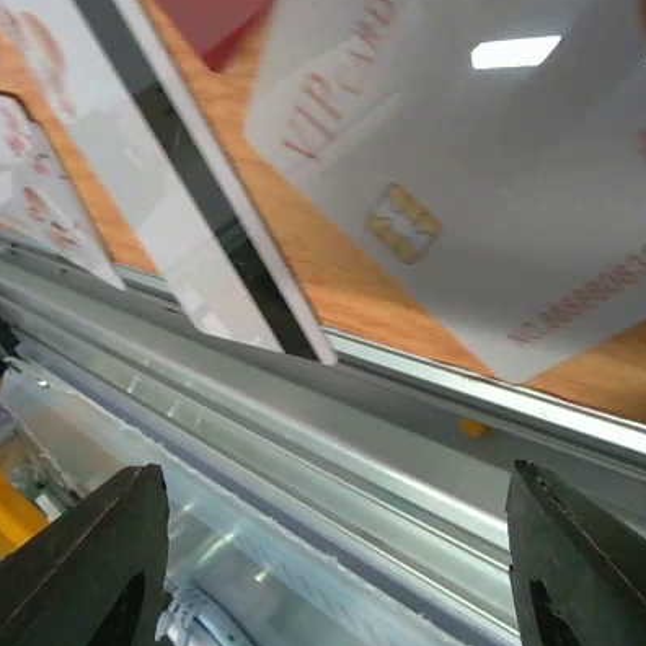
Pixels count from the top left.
Query: In a selfie-style mirrored version of this photo, is the white credit card at pixel <106, 75> on the left side?
Result: no
Query: If the white credit card at pixel <106, 75> were nudged toward the picture's centre line, which way would it travel, right or left?
Result: right
